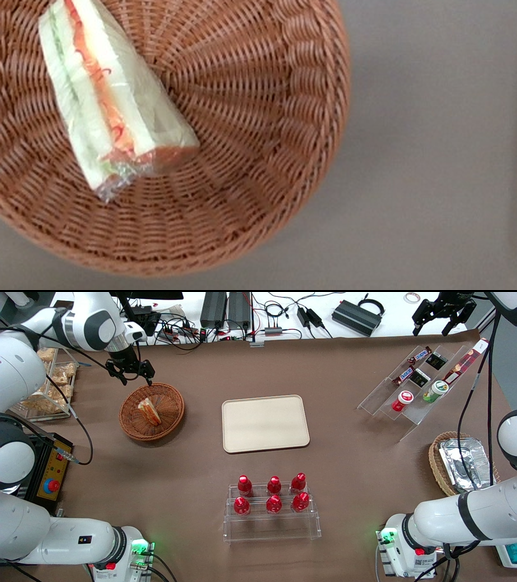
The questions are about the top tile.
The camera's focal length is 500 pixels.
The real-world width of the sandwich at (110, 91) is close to 63 millimeters.
